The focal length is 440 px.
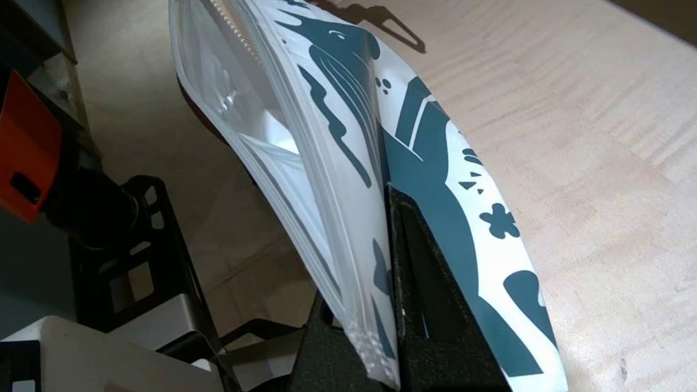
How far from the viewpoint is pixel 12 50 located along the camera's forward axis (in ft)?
6.81

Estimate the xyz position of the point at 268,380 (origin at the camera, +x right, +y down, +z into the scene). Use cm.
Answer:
(-14.8, 34.0, 80.0)

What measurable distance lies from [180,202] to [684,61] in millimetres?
1454

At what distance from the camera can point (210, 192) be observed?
4.860ft

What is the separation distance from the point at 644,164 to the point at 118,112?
2.07 m

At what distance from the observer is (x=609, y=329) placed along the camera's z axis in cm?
21.5

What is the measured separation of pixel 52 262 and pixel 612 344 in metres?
1.27

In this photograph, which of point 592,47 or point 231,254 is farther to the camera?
point 231,254

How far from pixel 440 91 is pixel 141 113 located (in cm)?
181.8

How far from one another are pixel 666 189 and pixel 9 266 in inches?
47.59

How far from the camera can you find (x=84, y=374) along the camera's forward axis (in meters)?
0.28

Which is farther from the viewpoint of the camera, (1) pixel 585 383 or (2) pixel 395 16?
(2) pixel 395 16

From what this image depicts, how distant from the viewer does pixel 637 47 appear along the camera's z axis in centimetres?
29.5

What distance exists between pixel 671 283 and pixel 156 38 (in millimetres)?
2337

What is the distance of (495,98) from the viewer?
1.009 ft

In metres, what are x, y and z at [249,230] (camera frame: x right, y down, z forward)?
(-0.301, 0.103, 1.341)

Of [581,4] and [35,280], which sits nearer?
[581,4]

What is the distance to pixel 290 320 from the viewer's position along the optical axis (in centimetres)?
113.7

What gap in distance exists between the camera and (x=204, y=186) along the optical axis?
1503 millimetres

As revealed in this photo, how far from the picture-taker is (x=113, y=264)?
58.4 cm

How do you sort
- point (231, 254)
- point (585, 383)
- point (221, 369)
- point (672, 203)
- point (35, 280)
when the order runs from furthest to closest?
point (231, 254)
point (35, 280)
point (221, 369)
point (672, 203)
point (585, 383)

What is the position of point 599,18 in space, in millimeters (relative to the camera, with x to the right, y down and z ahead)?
(176, -125, 317)

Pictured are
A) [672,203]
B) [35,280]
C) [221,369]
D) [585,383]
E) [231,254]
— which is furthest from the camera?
[231,254]
